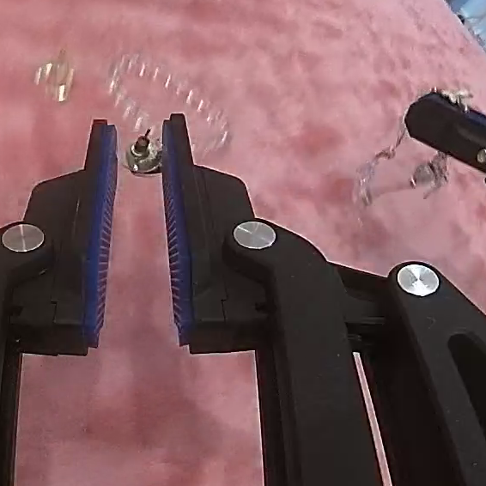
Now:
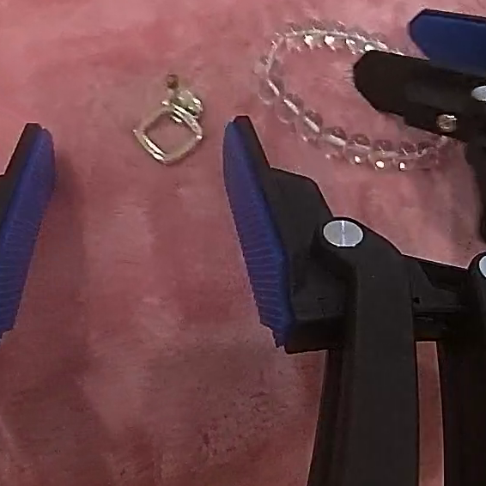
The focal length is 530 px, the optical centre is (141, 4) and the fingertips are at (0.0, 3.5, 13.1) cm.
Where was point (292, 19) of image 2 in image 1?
[134, 53]
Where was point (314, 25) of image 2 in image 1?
[146, 61]
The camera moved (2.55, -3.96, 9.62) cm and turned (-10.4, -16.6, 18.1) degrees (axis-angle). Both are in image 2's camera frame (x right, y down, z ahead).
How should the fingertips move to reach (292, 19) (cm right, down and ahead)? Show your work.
Same point in image 1: (134, 53)
Lens distortion: small
Corrected for the turn = (134, 53) rotated by (10.4, 16.6, -18.1) degrees = (290, -68)
Disparity in y = -68 − 19 = -87 px
Pixels from centre = -68 − 4 = -72 px
Depth = (focal length × move down − pixels from centre × move ahead) ÷ disparity = (530 × (-3.96) − (-72) × 9.62) ÷ (-87) = (-2098.8 − (-692.64)) ÷ (-87) = -1406.16 ÷ (-87) = 16.2 cm
Right of the camera ≈ 4.8 cm
Down from the camera ≈ 0.5 cm
Offset = (right, down, depth) − fingertips = (4.8, 0.5, 16.2) − (0.0, 3.5, 13.1) = (4.8, -3.0, 3.1) cm
If I closed now, would that point be between the fingertips? no
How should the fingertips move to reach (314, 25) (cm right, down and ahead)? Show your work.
Same point in image 1: (146, 61)
Lens distortion: small
Corrected for the turn = (146, 61) rotated by (10.4, 16.6, -18.1) degrees = (305, -64)
Disparity in y = -64 − 25 = -89 px
Pixels from centre = -64 − 4 = -68 px
Depth = (focal length × move down − pixels from centre × move ahead) ÷ disparity = (530 × (-3.96) − (-68) × 9.62) ÷ (-89) = (-2098.8 − (-654.16)) ÷ (-89) = -1444.64 ÷ (-89) = 16.2 cm
Right of the camera ≈ 5.6 cm
Down from the camera ≈ 0.7 cm
Offset = (right, down, depth) − fingertips = (5.6, 0.7, 16.2) − (0.0, 3.5, 13.1) = (5.6, -2.8, 3.1) cm
If I closed now, would that point be between the fingertips? no
